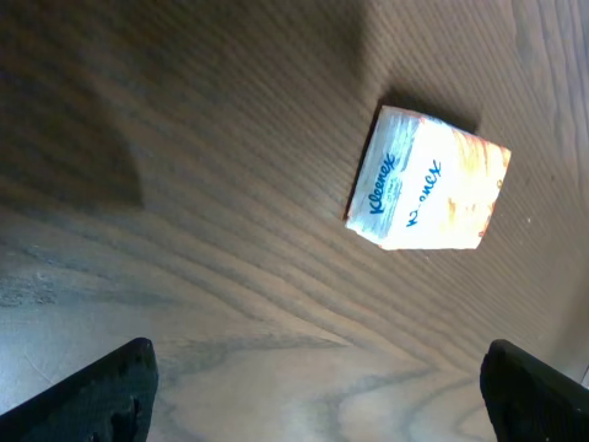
What's the remaining forward stroke to the small Kleenex tissue pack seen at x=432, y=171?
Answer: roughly 7.7 centimetres
what sideways move puts the gripper in line with the small Kleenex tissue pack seen at x=432, y=171?
Answer: right by 4.6 centimetres
in the cam frame, jaws up or down toward the small Kleenex tissue pack seen at x=432, y=171
Answer: up
